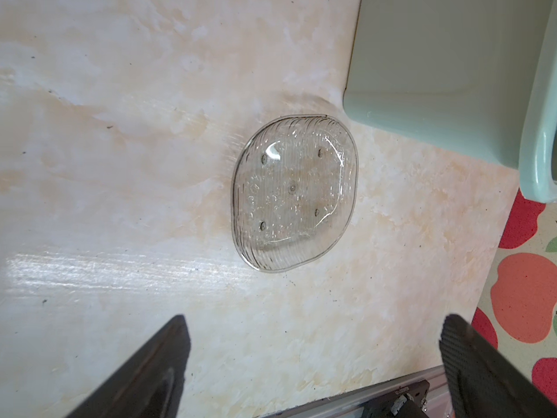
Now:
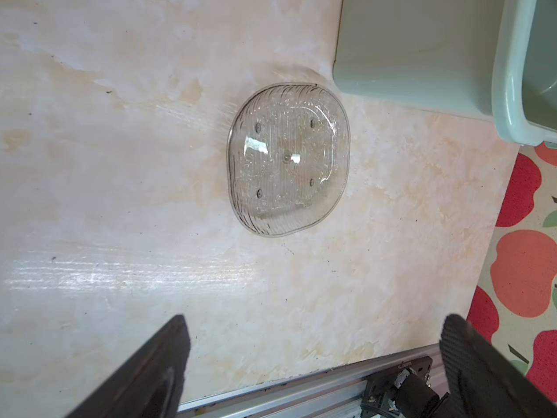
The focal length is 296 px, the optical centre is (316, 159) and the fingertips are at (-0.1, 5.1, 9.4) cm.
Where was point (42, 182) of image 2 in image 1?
[35, 223]
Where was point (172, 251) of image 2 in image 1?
[170, 288]
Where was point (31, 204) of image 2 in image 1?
[22, 246]
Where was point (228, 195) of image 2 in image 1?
[231, 228]
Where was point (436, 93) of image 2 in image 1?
[454, 139]
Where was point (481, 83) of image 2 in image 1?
[508, 139]
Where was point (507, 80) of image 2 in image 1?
[538, 143]
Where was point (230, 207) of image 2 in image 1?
[231, 241]
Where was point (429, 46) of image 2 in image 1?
[449, 90]
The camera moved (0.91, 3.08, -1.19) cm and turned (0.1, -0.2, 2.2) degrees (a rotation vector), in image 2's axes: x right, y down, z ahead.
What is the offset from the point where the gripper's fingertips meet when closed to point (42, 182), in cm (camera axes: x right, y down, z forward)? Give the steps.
In image 1: (35, 223)
Lens distortion: small
Without the rotation = (35, 223) rotated by (-0.1, 0.2, -2.2) degrees = (40, 234)
Shift in y = 234 - 182 = 52 px
Pixels from centre = 234 - 159 = 75 px
Depth = (focal length · move down - pixels from centre · move ahead) / shift = (296 · 3.08 - 75 · (-1.19)) / 52 = (911.68 - (-89.25)) / 52 = 1000.93 / 52 = 19.2 cm
Right of the camera = (x - centre x) · depth / focal length = (42 - 316) · 19.2 / 296 = -17.8 cm
Down from the camera = (y - centre y) · depth / focal length = (182 - 159) · 19.2 / 296 = 1.5 cm
From the fingertips = (right, down, depth) - fingertips = (-17.8, 1.5, 19.2) - (-0.1, 5.1, 9.4) = (-17.7, -3.6, 9.8) cm
Would the fingertips close on that exact spot? no
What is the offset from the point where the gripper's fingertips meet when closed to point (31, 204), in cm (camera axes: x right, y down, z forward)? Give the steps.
In image 1: (22, 246)
Lens distortion: small
Without the rotation = (22, 246) rotated by (-0.1, 0.2, -2.2) degrees = (27, 257)
Shift in y = 257 - 204 = 53 px
Pixels from centre = 257 - 159 = 98 px
Depth = (focal length · move down - pixels from centre · move ahead) / shift = (296 · 3.08 - 98 · (-1.19)) / 53 = (911.68 - (-116.62)) / 53 = 1028.3 / 53 = 19.4 cm
Right of the camera ≈ -18.8 cm
Down from the camera ≈ 2.8 cm
From the fingertips = (right, down, depth) - fingertips = (-18.8, 2.8, 19.4) - (-0.1, 5.1, 9.4) = (-18.7, -2.3, 10.0) cm
Would the fingertips close on that exact spot? no
